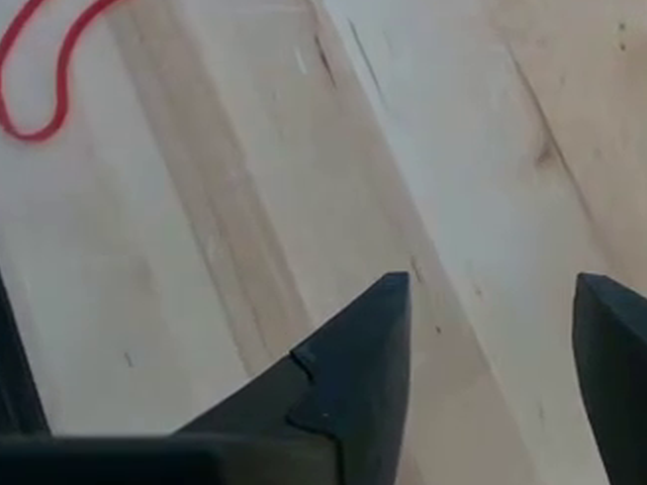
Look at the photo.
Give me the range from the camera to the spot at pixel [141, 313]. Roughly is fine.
22 centimetres
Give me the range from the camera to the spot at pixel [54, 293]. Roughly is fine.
24 centimetres
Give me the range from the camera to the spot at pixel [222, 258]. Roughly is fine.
21 centimetres
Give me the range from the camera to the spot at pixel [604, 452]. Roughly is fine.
9 centimetres
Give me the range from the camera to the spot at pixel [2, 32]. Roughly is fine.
25 centimetres
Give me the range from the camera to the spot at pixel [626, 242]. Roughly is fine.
17 centimetres
